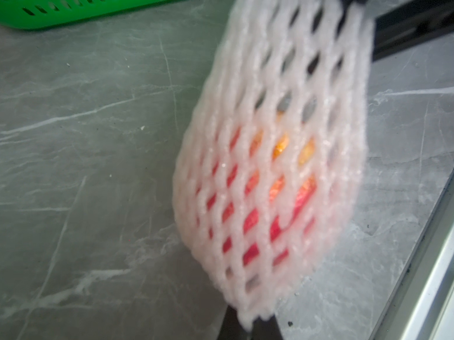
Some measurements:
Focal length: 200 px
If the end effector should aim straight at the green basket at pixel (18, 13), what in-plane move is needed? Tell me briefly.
Approximately 150 mm left and 117 mm up.
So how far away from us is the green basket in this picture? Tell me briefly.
About 126 mm from the camera.
